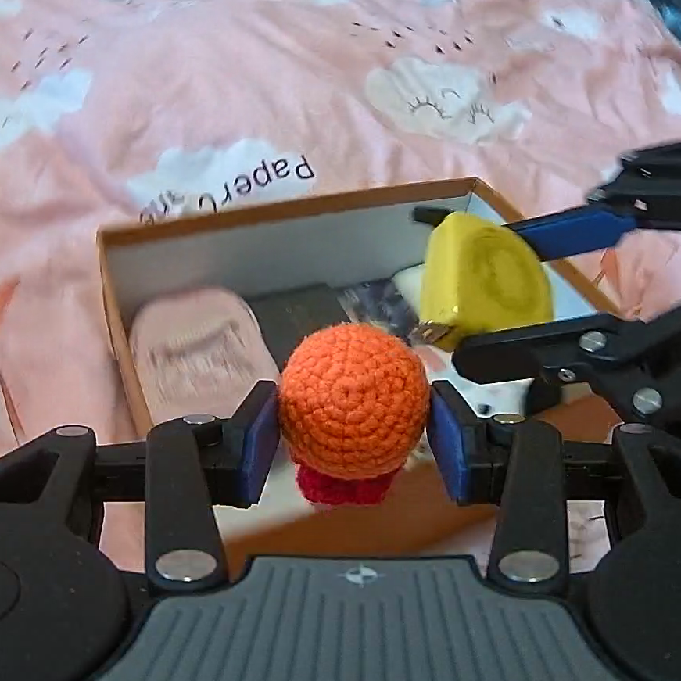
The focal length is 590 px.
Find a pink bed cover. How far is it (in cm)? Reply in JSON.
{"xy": [123, 71], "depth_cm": 54.4}
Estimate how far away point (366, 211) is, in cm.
44.0
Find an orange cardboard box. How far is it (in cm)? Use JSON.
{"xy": [280, 212], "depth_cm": 40.2}
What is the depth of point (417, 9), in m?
0.946
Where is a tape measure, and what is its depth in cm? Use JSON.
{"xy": [483, 278], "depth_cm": 19.3}
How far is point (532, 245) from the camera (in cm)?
21.8
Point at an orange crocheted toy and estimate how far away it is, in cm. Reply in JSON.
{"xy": [354, 411], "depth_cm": 13.2}
